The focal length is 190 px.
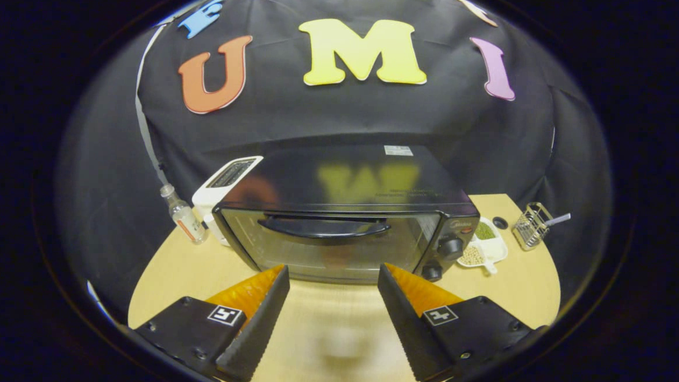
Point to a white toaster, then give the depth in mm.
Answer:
(223, 187), 320 mm

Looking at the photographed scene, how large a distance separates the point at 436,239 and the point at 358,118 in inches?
16.75

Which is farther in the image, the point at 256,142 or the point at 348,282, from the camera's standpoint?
the point at 256,142

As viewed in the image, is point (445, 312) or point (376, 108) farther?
point (376, 108)

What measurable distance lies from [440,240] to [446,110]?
475 millimetres

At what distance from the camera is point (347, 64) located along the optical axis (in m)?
0.408

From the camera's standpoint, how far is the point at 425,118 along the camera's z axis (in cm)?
47.0

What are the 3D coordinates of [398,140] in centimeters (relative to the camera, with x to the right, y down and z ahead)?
(17.1, -17.1, 51.0)

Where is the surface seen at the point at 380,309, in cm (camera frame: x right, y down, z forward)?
(7.0, 22.3, 24.4)

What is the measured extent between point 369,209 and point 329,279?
0.627 feet

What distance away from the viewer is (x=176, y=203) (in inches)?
12.83

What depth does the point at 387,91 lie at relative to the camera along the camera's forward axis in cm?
44.3

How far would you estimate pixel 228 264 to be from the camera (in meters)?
0.335

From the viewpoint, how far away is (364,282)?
0.287m

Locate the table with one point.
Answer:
(517, 285)

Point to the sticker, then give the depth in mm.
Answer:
(398,149), 332 mm

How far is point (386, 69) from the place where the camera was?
40.8 cm

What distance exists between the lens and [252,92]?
1.459 ft

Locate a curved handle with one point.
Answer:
(323,226)

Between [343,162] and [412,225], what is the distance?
0.154 meters

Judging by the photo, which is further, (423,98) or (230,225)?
(423,98)
